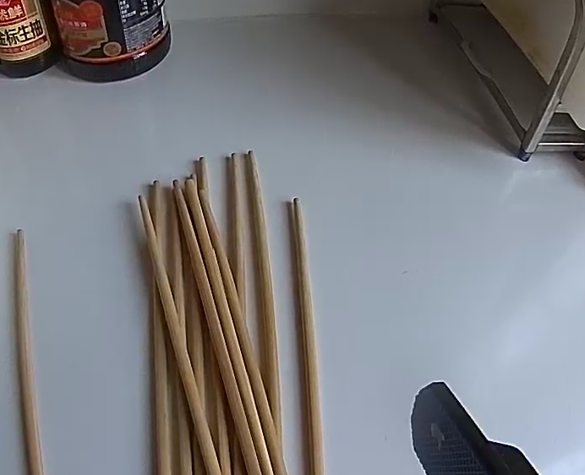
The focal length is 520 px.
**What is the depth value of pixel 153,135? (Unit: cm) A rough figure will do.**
39 centimetres

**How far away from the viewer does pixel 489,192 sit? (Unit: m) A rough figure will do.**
0.39 metres

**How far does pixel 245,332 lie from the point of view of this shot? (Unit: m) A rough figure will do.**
0.29 metres

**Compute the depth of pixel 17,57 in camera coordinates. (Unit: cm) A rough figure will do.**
41 centimetres

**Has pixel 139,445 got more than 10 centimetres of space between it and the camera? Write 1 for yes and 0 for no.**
1

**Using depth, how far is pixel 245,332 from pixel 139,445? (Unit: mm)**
88 millimetres

